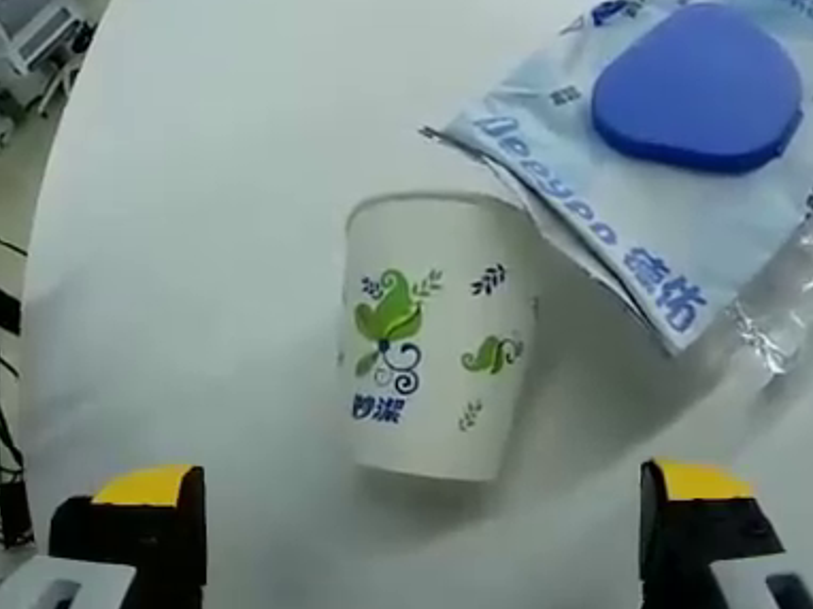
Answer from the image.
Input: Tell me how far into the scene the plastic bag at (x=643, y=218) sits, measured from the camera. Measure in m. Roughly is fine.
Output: Maybe 0.12 m.
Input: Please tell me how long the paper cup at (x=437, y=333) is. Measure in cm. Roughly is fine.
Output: Probably 8 cm.
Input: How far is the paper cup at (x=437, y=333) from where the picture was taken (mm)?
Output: It's roughly 119 mm from the lens.
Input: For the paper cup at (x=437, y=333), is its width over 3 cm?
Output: Yes.
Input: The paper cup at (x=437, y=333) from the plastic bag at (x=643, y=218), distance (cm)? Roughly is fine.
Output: The distance is about 7 cm.
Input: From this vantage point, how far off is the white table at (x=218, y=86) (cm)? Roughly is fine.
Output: It's 29 cm away.
